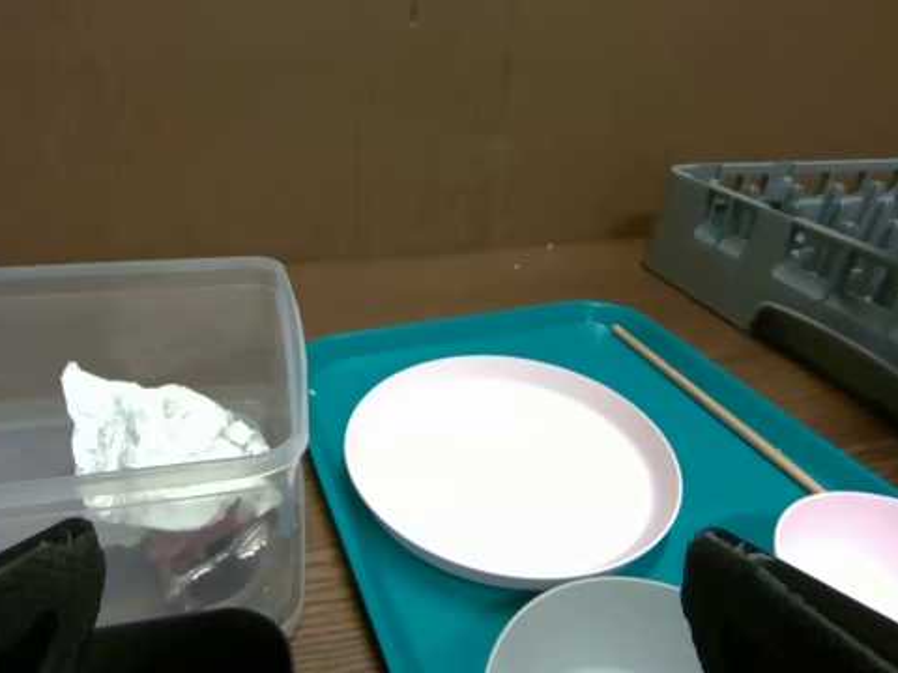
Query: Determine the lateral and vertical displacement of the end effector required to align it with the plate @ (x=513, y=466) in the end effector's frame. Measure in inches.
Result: 2.7 in right and 6.0 in down
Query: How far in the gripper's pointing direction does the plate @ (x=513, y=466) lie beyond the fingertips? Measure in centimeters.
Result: 21.8 cm
